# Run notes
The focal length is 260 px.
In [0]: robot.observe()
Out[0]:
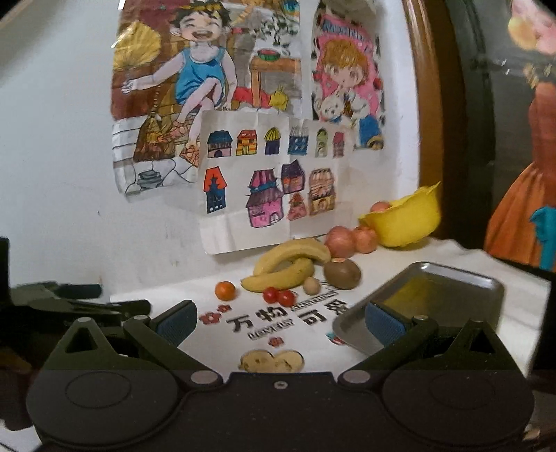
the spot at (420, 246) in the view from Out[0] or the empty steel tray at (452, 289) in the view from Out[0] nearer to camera the empty steel tray at (452, 289) in the view from Out[0]
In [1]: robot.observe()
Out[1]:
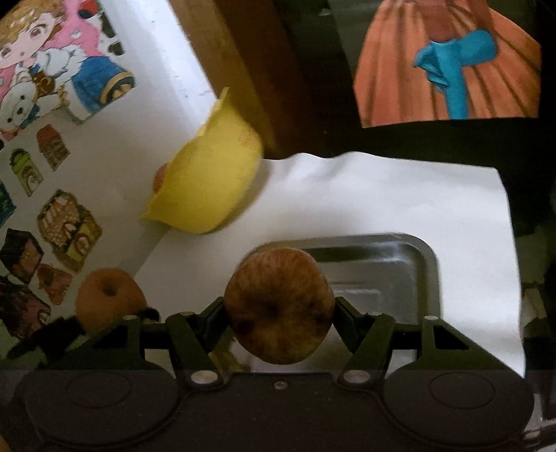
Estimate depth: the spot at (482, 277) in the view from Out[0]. around 37.7 cm
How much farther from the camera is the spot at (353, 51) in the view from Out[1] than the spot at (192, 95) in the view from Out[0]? 7.9 cm
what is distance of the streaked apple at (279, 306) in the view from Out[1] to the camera around 11.4 cm
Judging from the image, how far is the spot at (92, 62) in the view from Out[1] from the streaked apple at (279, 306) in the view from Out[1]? around 43.6 cm
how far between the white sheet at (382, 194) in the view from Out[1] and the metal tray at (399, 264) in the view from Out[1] around 11.2 cm
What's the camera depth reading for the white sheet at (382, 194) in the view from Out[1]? around 30.3 cm
